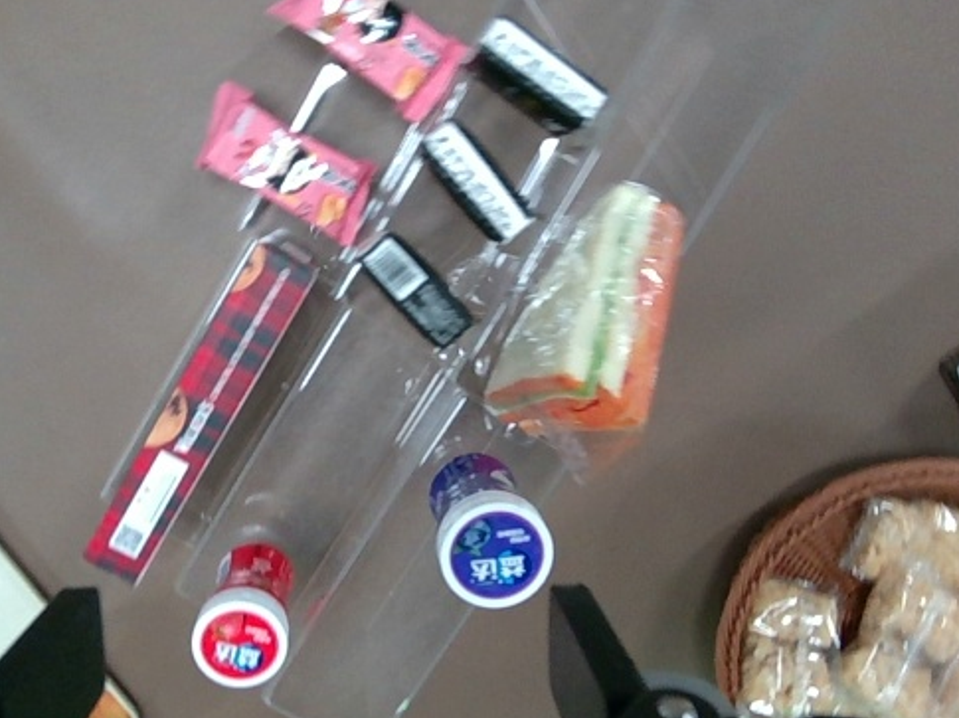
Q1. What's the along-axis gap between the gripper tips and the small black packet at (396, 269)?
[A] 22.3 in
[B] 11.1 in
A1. [B]

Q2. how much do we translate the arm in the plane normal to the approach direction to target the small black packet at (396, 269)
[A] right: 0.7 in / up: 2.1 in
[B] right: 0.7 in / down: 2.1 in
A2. [A]

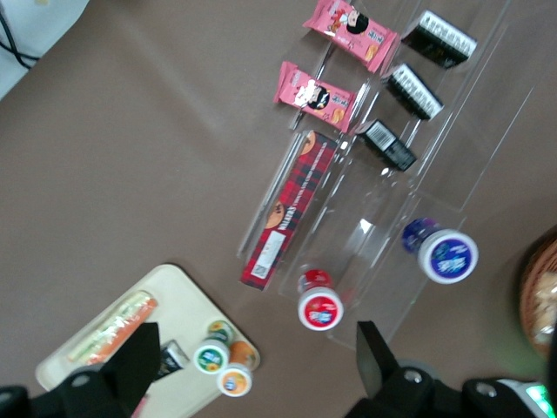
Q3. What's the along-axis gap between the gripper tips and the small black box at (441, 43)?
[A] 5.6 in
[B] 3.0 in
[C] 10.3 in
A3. [C]

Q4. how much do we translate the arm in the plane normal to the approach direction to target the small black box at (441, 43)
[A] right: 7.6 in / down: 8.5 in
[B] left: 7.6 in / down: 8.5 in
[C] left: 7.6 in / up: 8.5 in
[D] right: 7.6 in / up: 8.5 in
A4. [D]

